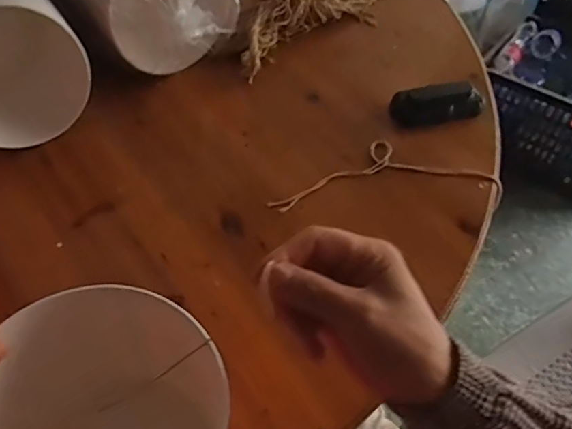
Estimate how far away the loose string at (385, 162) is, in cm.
56.9
